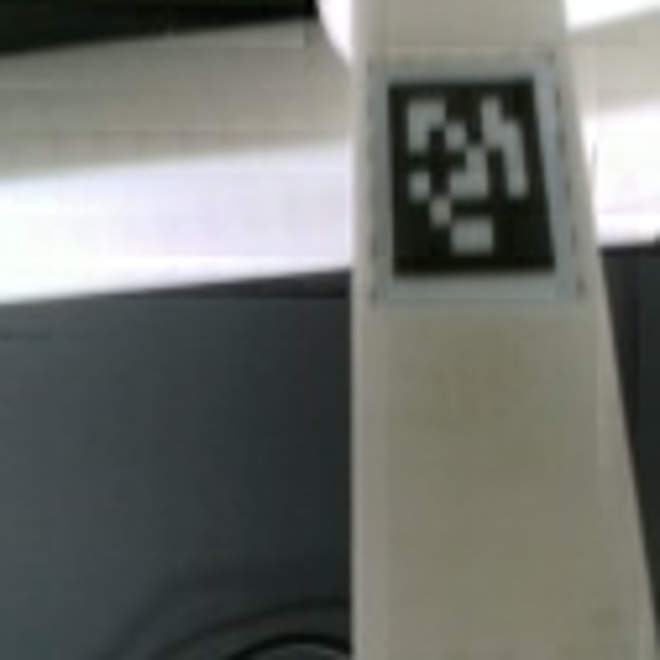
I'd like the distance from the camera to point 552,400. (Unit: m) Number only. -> 0.090
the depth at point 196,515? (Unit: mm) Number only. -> 286
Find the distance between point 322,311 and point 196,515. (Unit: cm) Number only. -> 7.1
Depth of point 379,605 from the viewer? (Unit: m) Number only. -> 0.083
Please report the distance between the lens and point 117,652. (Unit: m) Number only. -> 0.321
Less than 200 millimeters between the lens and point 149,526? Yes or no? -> No.
